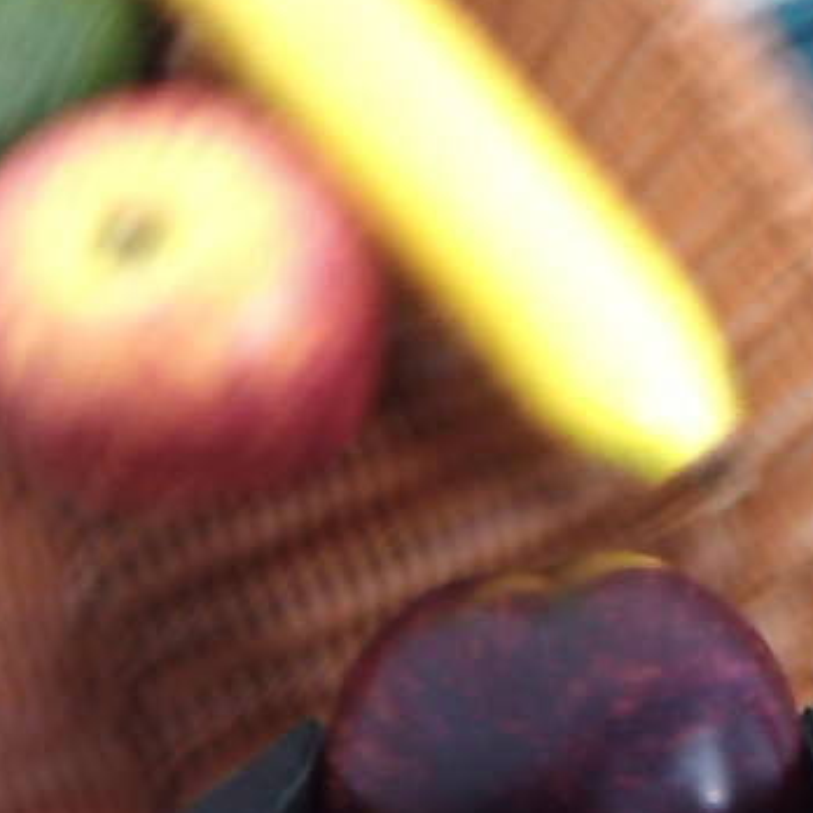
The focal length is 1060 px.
The lateral move that lines the hand up with the red-yellow fruit is 2.5 inches left.
Along the gripper's pointing direction, the red-yellow fruit lies ahead of the fingertips by 2.3 inches.
Going by the hand-eye camera, the hand must shift toward the red-yellow fruit up.
